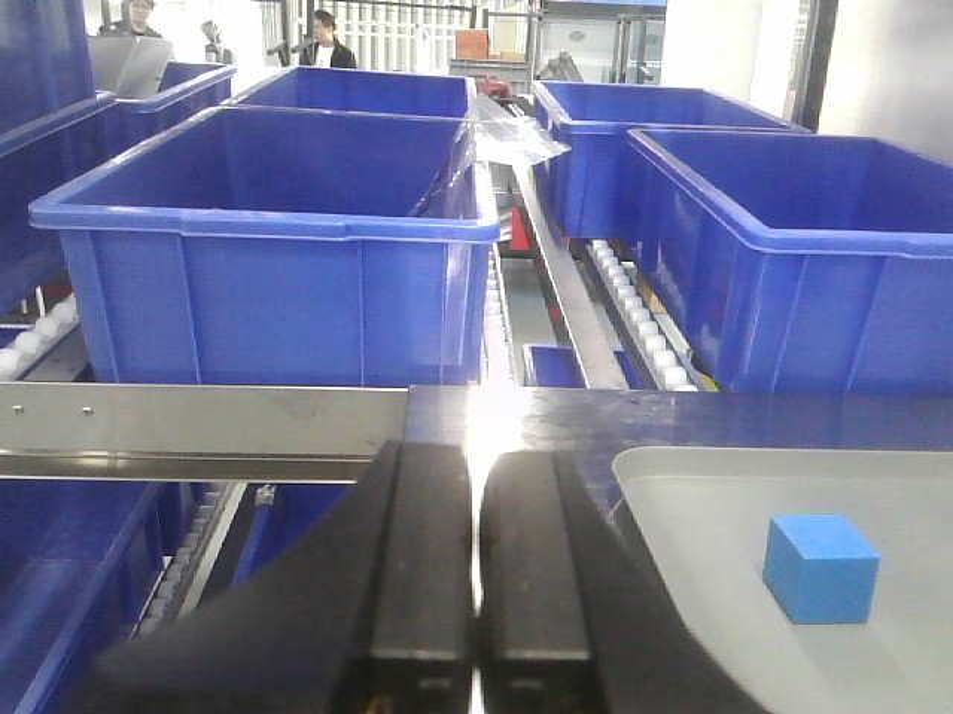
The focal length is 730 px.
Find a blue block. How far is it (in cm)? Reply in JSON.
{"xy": [822, 565], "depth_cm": 32.2}
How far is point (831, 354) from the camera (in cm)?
61.0
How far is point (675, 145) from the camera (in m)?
0.96
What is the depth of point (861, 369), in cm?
61.6
